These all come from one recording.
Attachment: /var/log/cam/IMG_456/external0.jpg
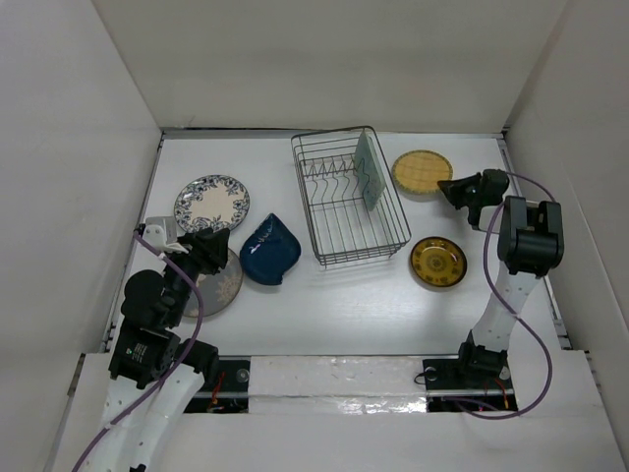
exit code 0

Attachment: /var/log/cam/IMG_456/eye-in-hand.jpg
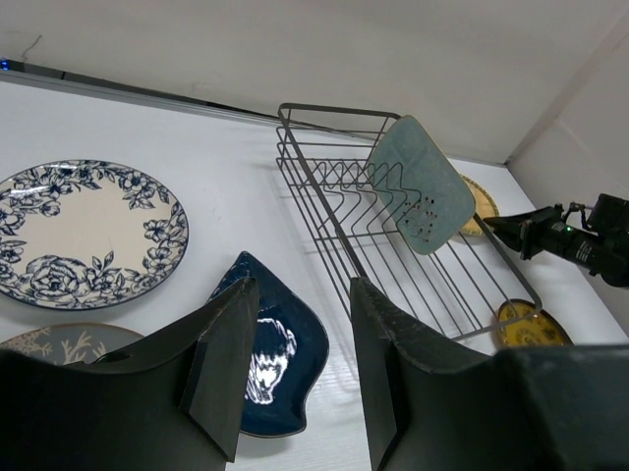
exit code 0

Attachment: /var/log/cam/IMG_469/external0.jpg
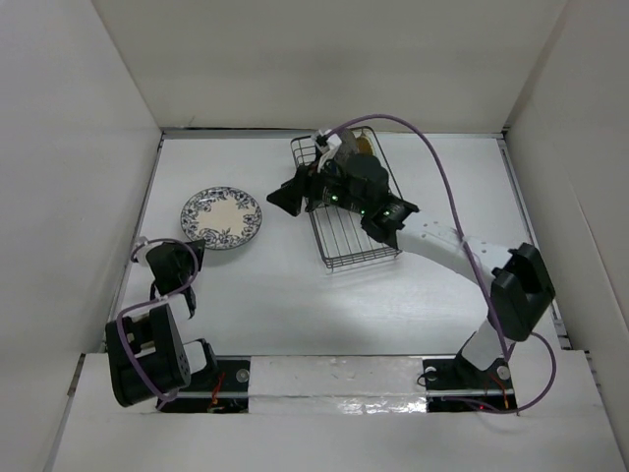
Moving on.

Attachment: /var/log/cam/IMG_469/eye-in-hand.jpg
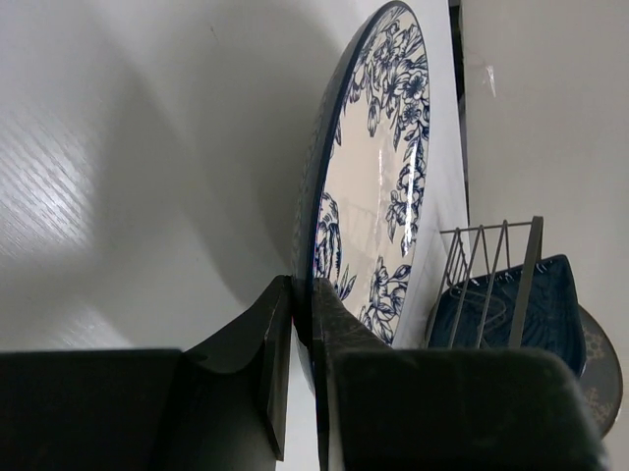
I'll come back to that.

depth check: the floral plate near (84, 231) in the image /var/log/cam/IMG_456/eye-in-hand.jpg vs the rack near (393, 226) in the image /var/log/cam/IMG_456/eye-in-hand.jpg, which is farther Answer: The farther one is the rack.
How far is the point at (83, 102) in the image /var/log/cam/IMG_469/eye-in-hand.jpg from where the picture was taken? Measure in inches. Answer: Looks like 4.9 in.
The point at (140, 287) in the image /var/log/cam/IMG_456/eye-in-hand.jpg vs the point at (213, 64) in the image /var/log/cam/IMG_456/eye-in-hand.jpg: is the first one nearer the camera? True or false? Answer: true
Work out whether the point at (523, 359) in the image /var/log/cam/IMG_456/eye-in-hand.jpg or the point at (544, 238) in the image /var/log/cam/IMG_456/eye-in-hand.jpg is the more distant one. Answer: Looks like the point at (544, 238) in the image /var/log/cam/IMG_456/eye-in-hand.jpg.
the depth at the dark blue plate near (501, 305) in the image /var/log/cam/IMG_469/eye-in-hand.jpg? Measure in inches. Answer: Looks like 17.3 in.
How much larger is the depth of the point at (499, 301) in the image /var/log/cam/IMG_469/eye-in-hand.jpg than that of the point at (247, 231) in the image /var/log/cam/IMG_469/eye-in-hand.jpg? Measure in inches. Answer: Around 9.5 in deeper.
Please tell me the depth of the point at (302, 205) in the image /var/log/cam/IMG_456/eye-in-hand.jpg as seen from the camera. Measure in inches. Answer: 24.2 in, roughly.
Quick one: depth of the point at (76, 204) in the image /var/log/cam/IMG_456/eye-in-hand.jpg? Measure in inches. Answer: Depth: 18.2 in.
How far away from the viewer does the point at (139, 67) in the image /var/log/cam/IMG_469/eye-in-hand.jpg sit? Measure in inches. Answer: Roughly 5.5 in from the viewpoint.
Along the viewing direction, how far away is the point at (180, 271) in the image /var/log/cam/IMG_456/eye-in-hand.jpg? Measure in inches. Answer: Around 18.3 in.
